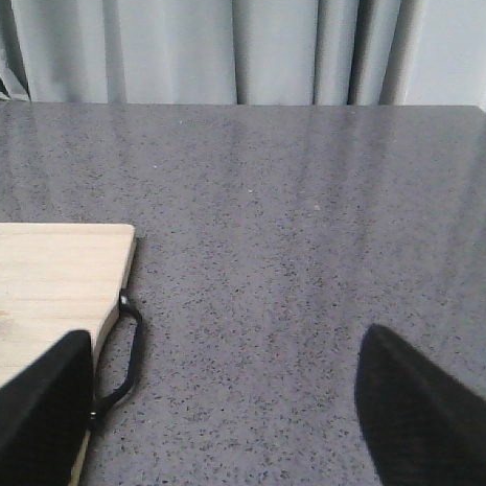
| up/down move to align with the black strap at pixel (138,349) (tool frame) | down by 13.1 cm |
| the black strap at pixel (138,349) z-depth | 34.7 cm |
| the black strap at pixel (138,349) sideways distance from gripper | left by 6.2 cm |
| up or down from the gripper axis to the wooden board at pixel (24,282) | down |
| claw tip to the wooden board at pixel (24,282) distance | 31.5 cm |
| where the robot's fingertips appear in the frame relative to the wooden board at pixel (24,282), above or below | below |
